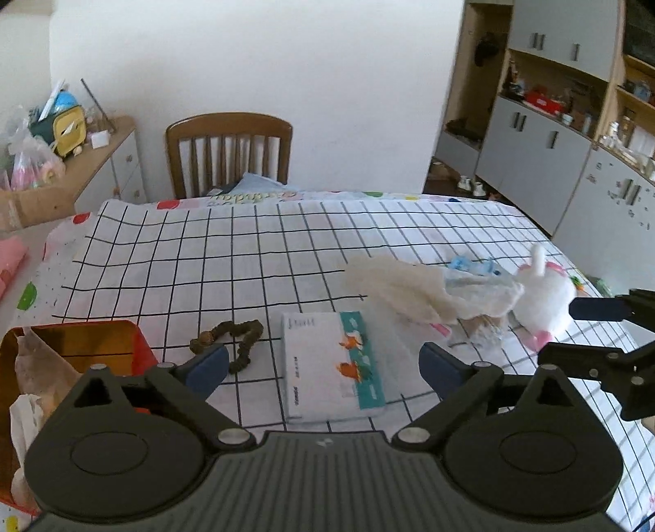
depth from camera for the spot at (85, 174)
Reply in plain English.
The camera is 545 mm from the spot at (85, 174).
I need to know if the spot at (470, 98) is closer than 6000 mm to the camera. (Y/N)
Y.
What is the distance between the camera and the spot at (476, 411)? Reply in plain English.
It's roughly 67 mm from the lens.
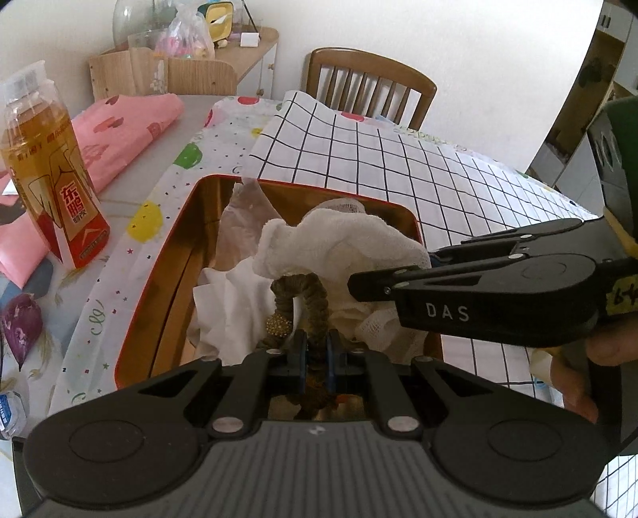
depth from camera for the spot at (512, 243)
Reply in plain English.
The camera is 141 mm from the spot at (512, 243).
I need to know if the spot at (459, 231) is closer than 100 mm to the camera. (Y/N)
N.
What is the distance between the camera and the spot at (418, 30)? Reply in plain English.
It's roughly 801 mm from the lens.
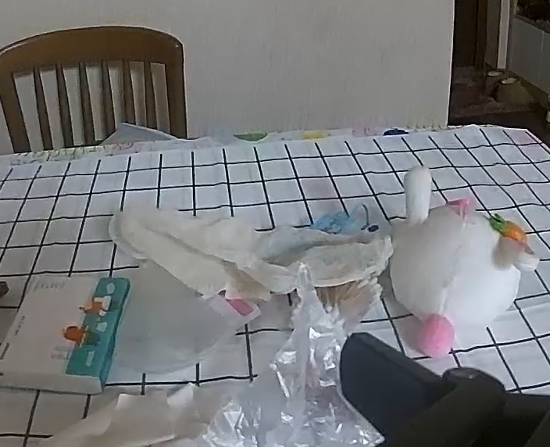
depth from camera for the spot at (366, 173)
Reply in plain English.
The camera is 670 mm from the spot at (366, 173).
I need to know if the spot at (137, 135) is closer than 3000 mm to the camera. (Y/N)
Y.
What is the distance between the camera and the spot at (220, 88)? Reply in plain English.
It's roughly 1422 mm from the lens.
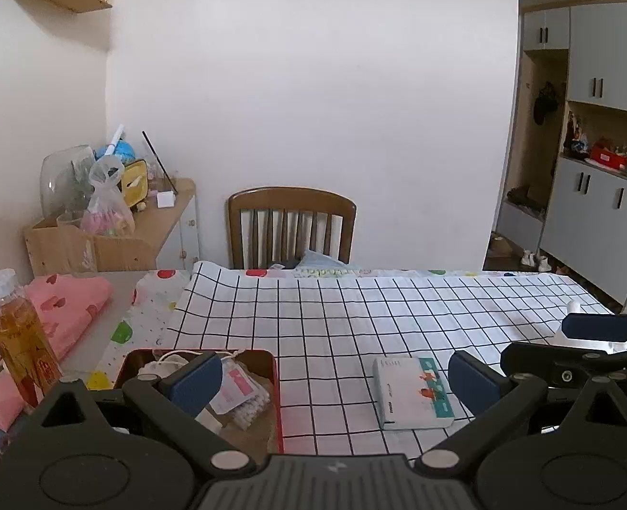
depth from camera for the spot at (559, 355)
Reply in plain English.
The camera is 123 mm from the spot at (559, 355).
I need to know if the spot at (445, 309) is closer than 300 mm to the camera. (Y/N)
N.
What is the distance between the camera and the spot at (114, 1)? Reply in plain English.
It's roughly 933 mm from the lens.
